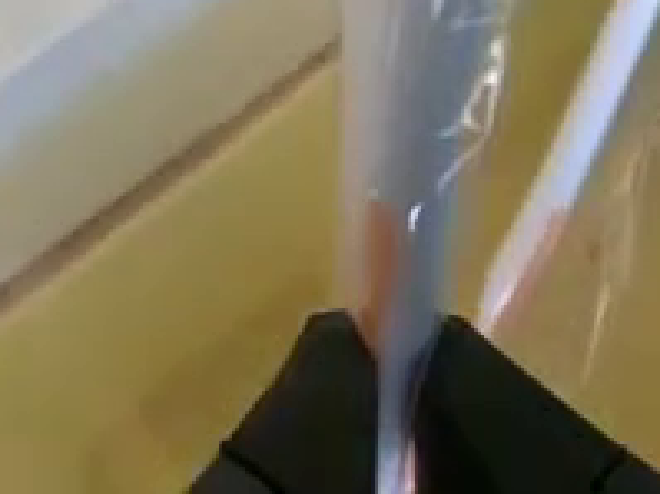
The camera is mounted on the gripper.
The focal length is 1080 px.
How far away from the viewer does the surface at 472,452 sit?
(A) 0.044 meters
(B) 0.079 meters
B
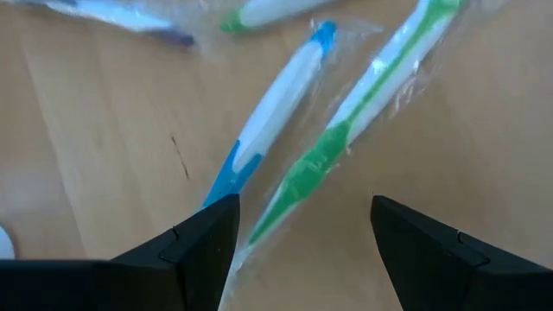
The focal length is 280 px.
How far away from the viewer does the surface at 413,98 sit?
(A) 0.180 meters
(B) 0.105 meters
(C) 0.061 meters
B
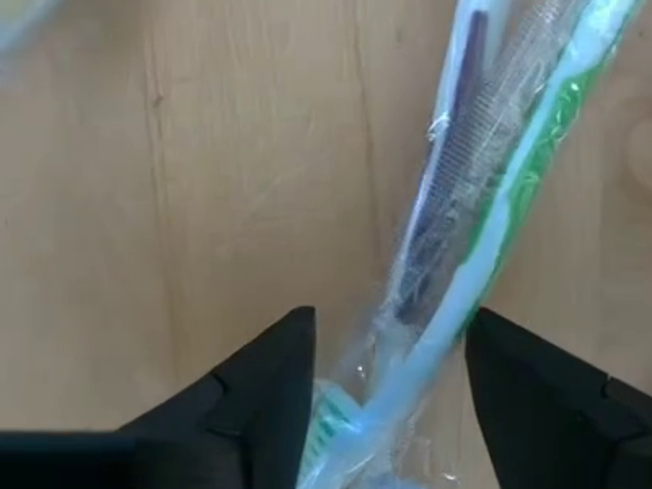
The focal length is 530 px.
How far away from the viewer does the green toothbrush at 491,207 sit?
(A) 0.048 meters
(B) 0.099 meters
B
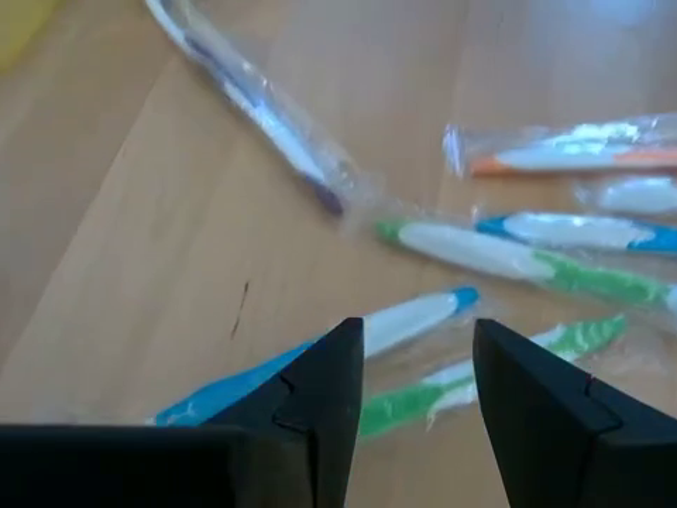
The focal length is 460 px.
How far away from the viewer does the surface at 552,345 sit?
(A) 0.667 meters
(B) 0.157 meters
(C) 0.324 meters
B
